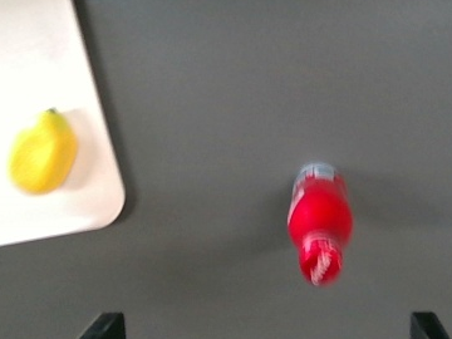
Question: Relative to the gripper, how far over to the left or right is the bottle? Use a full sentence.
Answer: To line the gripper up with the bottle, it needs to move 2.8 cm to the right.

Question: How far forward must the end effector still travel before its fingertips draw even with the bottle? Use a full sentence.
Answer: The fingertips would draw even with the bottle after a forward move of 20.9 cm.

